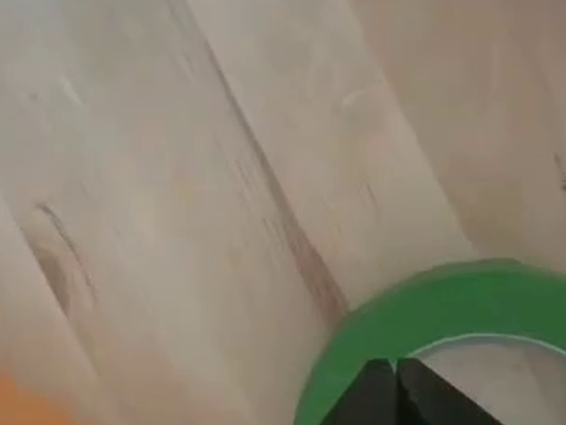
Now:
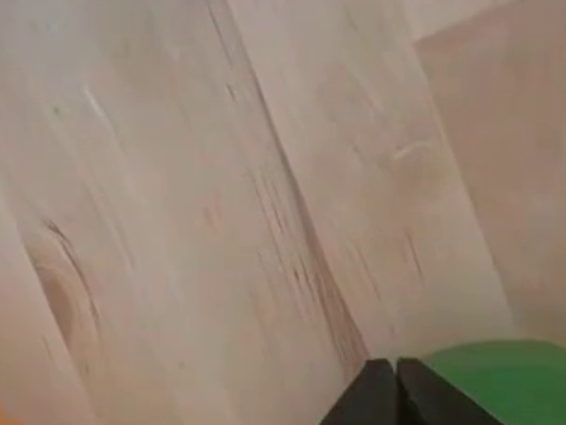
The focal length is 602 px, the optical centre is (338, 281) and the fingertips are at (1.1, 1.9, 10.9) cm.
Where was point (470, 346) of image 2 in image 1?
[433, 271]
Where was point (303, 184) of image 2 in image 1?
[262, 139]
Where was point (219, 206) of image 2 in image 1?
[190, 170]
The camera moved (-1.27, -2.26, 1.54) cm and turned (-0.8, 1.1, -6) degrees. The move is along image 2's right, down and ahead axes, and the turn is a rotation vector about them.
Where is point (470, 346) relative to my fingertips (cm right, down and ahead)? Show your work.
Match in image 1: (433, 271)
Lens distortion: small
With the camera's turn undone = (433, 271) rotated by (0.8, -1.1, 6) degrees = (422, 272)
Disparity in y = 272 − 346 = -74 px
Pixels from centre = 272 − 281 = -9 px
Depth = (focal length × move down − pixels from centre × move ahead) / disparity = (602 × (-2.26) − (-9) × 1.54) / (-74) = (-1360.52 − (-13.86)) / (-74) = -1346.66 / (-74) = 18.2 cm
Right of the camera = (x − centre x) × depth / focal length = (470 − 338) × 18.2 / 602 = 4.0 cm
Down from the camera = (y − centre y) × depth / focal length = (346 − 281) × 18.2 / 602 = 2.0 cm
Offset = (right, down, depth) − fingertips = (4.0, 2.0, 18.2) − (1.1, 1.9, 10.9) = (2.9, 0.1, 7.3) cm
Between the fingers? no
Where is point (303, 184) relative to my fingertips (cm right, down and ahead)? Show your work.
Match in image 1: (262, 139)
Lens distortion: small
With the camera's turn undone = (262, 139) rotated by (0.8, -1.1, 6) degrees = (266, 122)
Disparity in y = 122 − 184 = -62 px
Pixels from centre = 122 − 281 = -159 px
Depth = (focal length × move down − pixels from centre × move ahead) / disparity = (602 × (-2.26) − (-159) × 1.54) / (-62) = (-1360.52 − (-244.86)) / (-62) = -1115.66 / (-62) = 18.0 cm
Right of the camera = (x − centre x) × depth / focal length = (303 − 338) × 18.0 / 602 = -1.0 cm
Down from the camera = (y − centre y) × depth / focal length = (184 − 281) × 18.0 / 602 = -2.9 cm
Offset = (right, down, depth) − fingertips = (-1.0, -2.9, 18.0) − (1.1, 1.9, 10.9) = (-2.1, -4.8, 7.1) cm
Between the fingers? no
